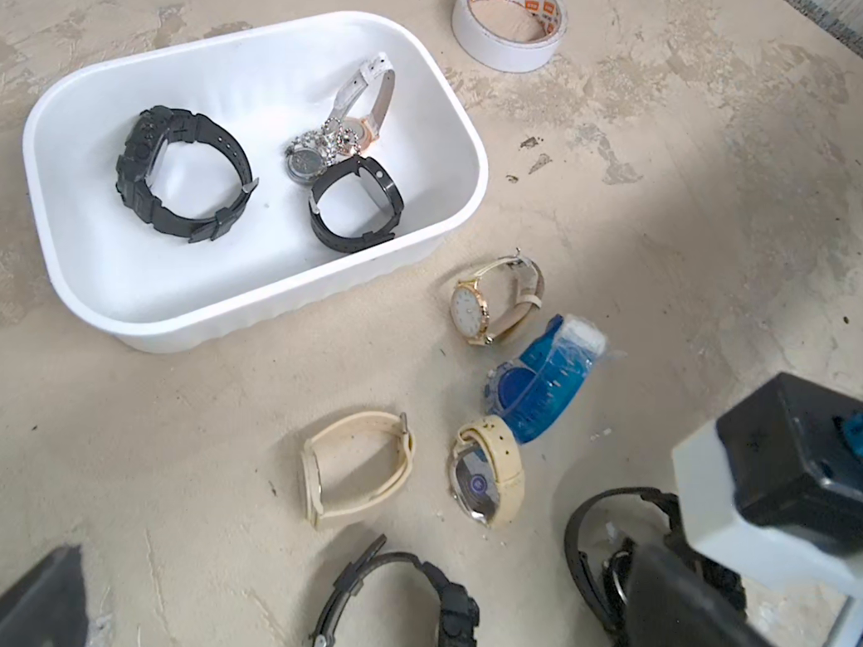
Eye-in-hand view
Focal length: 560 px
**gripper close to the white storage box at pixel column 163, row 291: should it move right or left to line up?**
left

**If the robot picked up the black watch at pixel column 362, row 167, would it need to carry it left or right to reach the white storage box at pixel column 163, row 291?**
left

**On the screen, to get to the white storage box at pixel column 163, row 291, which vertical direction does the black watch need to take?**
down

